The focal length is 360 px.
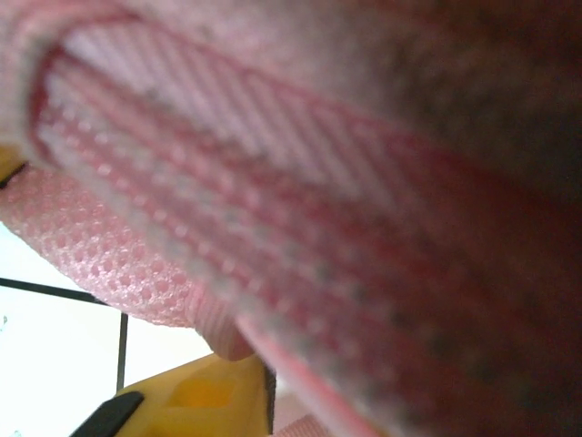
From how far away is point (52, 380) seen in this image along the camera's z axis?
0.512 ft

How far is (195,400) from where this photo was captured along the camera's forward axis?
0.07 metres

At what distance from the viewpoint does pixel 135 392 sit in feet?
0.21

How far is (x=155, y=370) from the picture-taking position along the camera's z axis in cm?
13.2

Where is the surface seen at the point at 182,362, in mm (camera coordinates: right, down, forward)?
(-39, 50, 127)

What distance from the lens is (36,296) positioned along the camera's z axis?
16.4 cm

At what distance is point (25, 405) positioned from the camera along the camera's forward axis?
163mm

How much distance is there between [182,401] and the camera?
67 millimetres

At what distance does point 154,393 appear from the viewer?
65 mm

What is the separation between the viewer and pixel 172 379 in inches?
2.71

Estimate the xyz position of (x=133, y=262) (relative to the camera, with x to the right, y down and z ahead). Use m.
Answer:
(-0.029, 0.007, 0.065)
